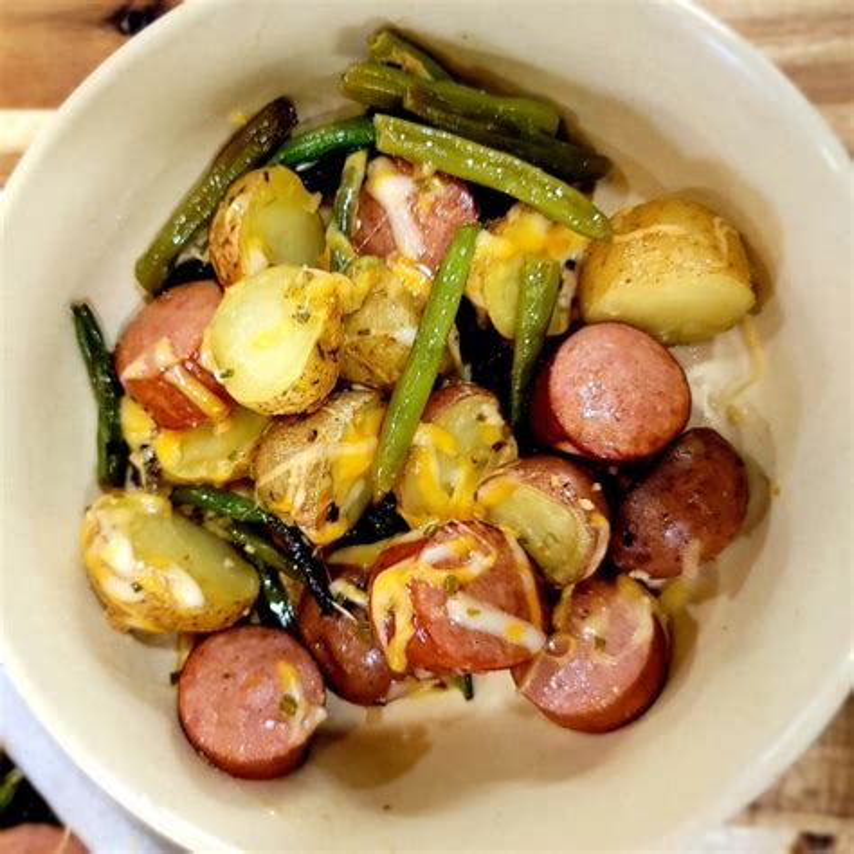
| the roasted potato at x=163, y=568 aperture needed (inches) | 1.0 |
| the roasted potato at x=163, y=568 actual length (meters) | 0.037 |
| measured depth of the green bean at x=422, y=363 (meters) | 0.349 |
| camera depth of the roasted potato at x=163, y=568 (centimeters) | 35.4 |
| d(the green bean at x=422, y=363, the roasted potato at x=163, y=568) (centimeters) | 6.7 |
